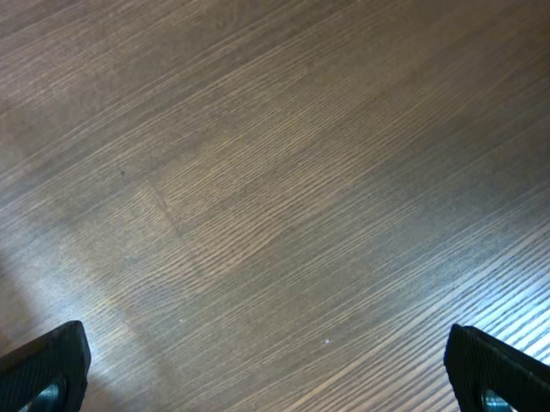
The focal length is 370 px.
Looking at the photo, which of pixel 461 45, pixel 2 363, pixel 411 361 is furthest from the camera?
pixel 461 45

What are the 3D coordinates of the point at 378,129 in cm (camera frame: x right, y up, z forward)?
(8.9, 6.6, 31.9)

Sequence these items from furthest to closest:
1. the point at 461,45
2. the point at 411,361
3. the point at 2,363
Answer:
the point at 461,45 → the point at 411,361 → the point at 2,363

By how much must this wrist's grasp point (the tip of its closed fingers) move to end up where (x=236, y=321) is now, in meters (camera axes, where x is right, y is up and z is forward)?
(-0.031, -0.060, 0.210)

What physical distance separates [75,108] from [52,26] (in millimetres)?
77

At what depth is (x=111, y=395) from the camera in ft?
0.980

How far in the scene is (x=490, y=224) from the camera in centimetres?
31.4

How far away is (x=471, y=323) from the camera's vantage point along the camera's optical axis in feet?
1.006

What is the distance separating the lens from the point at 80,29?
322 mm

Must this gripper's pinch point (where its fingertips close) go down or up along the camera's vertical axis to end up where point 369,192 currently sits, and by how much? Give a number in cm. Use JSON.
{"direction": "up", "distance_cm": 4.6}

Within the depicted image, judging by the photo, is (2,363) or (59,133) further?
(59,133)

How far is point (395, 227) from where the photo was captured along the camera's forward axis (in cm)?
31.2

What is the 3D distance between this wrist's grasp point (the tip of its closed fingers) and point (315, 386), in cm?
23.7

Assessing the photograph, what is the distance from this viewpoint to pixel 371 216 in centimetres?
31.3

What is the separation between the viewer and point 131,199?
0.311 metres

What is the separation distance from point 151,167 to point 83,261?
3.77 inches

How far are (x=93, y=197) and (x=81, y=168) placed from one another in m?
0.027

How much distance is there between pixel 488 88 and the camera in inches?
12.73

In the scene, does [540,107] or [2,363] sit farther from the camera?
[540,107]

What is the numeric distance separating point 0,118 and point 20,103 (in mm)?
20

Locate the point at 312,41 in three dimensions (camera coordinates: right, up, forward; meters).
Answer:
(0.033, 0.144, 0.324)

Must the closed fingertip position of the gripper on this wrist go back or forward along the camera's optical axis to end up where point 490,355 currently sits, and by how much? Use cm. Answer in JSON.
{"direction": "back", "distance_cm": 1.7}

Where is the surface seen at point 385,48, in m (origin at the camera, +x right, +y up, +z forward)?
(0.097, 0.139, 0.324)

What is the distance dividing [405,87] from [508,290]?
193 millimetres

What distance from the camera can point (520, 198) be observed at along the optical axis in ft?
1.037

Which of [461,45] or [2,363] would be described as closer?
[2,363]

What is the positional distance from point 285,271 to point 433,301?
0.126m
